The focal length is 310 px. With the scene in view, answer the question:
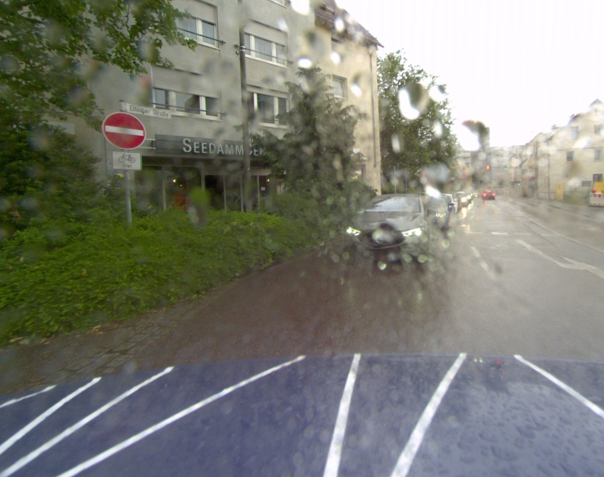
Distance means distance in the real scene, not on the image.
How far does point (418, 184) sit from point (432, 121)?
44.0ft

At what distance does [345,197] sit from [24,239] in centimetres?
784

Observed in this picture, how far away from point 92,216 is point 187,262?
1888 millimetres

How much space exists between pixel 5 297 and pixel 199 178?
10.3m

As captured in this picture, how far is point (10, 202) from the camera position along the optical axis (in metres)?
5.38

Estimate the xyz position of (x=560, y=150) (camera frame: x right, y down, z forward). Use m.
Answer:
(31.06, -10.33, 31.46)

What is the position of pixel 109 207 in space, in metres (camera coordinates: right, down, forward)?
(-3.66, -0.66, 6.93)

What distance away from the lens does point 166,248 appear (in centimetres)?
559

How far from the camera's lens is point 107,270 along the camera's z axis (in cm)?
484

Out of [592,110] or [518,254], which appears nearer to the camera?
[518,254]

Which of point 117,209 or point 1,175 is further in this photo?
point 117,209

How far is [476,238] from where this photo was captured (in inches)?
397

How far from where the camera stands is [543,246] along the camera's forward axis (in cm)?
819

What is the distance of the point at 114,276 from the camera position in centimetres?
472

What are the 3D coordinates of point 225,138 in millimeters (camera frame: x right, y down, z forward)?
(-2676, -3735, 11859)

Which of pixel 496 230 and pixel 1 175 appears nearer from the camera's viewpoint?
pixel 1 175

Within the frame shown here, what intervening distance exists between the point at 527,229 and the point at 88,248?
46.7 feet

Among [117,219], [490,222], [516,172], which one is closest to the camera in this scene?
[117,219]

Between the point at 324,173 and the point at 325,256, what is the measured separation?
283cm

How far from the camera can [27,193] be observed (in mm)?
5514

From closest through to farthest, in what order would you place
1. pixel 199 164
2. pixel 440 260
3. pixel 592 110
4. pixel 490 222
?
pixel 440 260 → pixel 199 164 → pixel 490 222 → pixel 592 110

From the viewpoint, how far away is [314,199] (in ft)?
30.9

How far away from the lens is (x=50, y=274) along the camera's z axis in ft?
15.6
